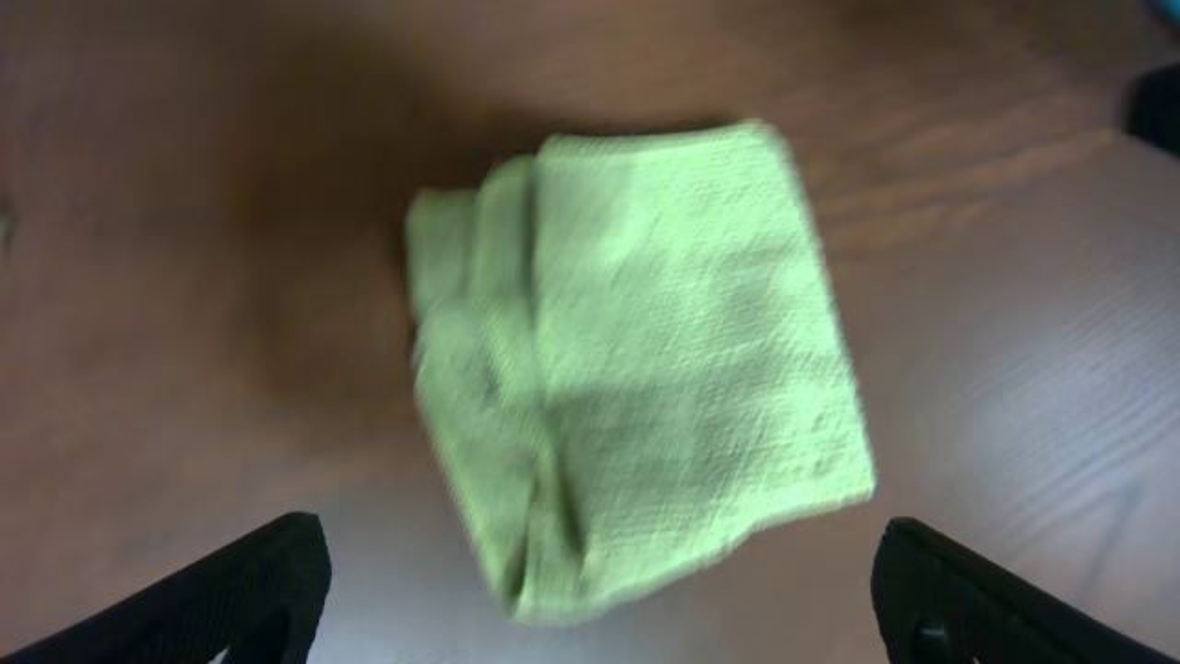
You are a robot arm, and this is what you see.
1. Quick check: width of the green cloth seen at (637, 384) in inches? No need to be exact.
7
